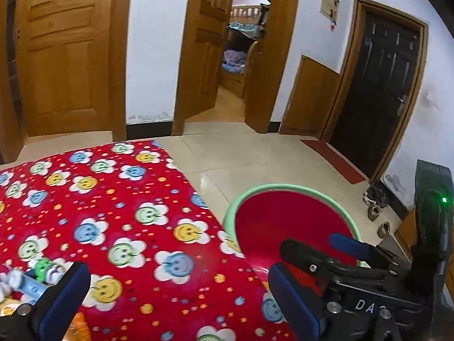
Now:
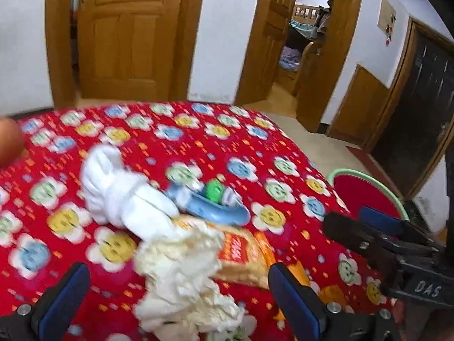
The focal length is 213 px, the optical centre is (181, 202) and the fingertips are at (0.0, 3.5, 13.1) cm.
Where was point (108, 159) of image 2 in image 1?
out of view
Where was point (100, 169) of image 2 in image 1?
out of view
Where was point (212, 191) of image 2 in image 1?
[38, 271]
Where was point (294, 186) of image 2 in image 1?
[152, 241]
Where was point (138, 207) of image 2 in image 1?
out of view
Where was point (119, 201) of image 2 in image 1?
out of view
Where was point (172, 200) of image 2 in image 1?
[5, 284]
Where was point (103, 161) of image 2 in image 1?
out of view
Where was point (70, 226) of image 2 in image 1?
out of view
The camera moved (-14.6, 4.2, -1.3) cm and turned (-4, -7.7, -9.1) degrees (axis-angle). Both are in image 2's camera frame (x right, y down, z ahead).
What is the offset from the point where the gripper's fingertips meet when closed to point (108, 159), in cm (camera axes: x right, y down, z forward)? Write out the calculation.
In image 1: out of view, so can't triangulate
Depth by eye ~ 14.7 cm
Right of the camera ~ -5.3 cm
Down from the camera ~ -3.2 cm
Offset = (right, down, depth) - fingertips = (-5.3, -3.2, 14.7) - (0.0, 3.5, 13.1) = (-5.3, -6.7, 1.6) cm
Would closing now pinch that exact spot? no
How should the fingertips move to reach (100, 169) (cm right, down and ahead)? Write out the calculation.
In image 1: out of view, so can't triangulate
Depth by eye ~ 14.4 cm
Right of the camera ~ -5.8 cm
Down from the camera ~ -2.4 cm
Offset = (right, down, depth) - fingertips = (-5.8, -2.4, 14.4) - (0.0, 3.5, 13.1) = (-5.8, -5.9, 1.3) cm
Would closing now pinch that exact spot? no
